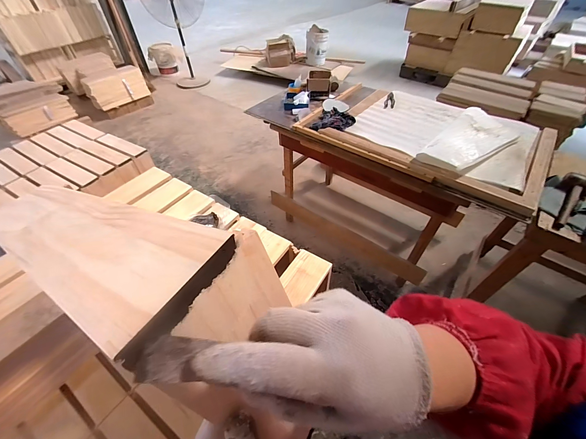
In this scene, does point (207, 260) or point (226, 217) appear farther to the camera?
point (226, 217)

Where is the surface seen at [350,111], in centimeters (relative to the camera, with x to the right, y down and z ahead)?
(30.2, -56.7, 138.3)

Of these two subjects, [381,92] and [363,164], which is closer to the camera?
[363,164]

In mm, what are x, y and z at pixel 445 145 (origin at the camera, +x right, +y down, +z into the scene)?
(614, -299, 1066)

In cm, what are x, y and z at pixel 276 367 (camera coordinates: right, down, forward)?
(-0.8, 7.6, 13.6)

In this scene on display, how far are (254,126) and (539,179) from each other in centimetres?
237.2

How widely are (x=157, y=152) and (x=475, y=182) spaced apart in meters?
2.480

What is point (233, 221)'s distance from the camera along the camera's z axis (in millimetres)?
832

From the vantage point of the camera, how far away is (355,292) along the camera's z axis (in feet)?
4.968

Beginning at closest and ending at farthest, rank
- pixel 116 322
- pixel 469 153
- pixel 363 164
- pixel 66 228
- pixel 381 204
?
1. pixel 116 322
2. pixel 66 228
3. pixel 469 153
4. pixel 363 164
5. pixel 381 204

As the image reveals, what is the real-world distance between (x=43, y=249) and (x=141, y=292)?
16.2 cm

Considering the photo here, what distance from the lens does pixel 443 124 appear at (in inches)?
49.93

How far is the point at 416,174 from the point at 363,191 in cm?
98.9

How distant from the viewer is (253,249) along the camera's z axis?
0.209 m

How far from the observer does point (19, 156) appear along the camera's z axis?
165.5 centimetres

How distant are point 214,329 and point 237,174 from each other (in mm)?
2189

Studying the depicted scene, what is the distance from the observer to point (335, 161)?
2058mm

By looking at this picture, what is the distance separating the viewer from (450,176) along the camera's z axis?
997 millimetres

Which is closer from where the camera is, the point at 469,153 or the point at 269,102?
the point at 469,153

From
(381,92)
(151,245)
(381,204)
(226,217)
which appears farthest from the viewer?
(381,204)

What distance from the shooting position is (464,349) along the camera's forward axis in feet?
0.684

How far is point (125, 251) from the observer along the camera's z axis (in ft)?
0.682

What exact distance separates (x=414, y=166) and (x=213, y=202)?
2.617 feet
